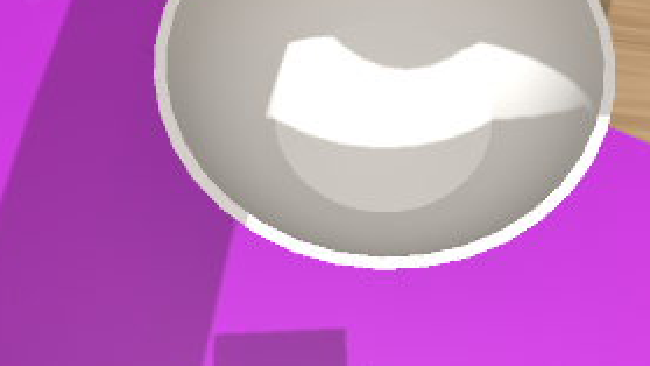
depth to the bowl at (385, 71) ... 29 cm
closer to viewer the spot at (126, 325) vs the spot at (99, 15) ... the spot at (126, 325)
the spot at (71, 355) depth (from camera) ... 26 cm
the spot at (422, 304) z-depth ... 26 cm
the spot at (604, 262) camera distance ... 27 cm
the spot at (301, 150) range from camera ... 28 cm
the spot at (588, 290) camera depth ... 26 cm
